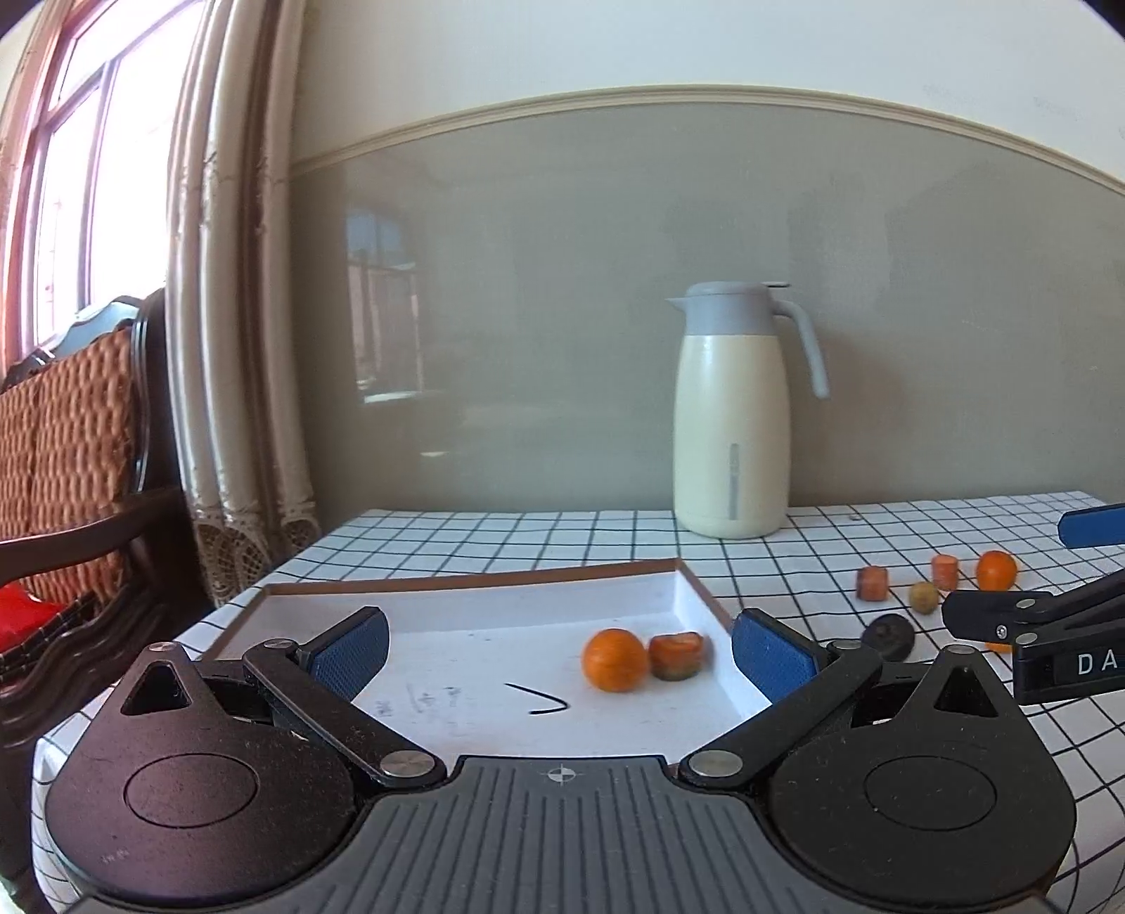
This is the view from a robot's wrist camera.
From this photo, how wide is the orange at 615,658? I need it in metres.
About 0.040 m.
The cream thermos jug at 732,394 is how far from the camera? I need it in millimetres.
About 511 mm.
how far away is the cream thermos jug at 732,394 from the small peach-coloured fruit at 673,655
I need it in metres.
About 0.298 m.
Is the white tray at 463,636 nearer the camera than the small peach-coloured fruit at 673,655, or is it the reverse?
The small peach-coloured fruit.
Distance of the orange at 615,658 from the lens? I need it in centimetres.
About 29.8 cm.
